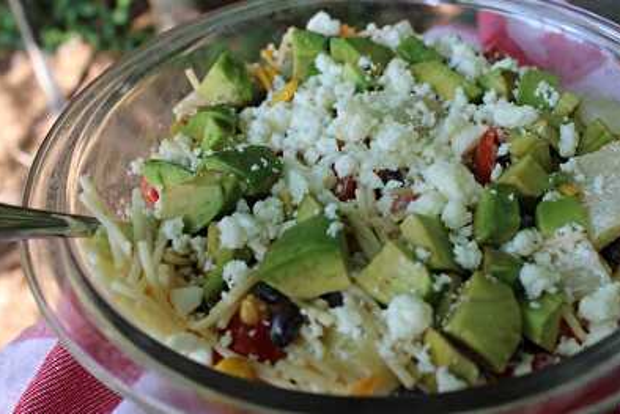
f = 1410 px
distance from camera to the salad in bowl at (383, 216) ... 46.2 centimetres
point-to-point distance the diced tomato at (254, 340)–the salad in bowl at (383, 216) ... 6.3 centimetres
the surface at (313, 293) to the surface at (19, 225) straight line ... 9.3 centimetres
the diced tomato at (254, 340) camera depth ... 43.3 centimetres
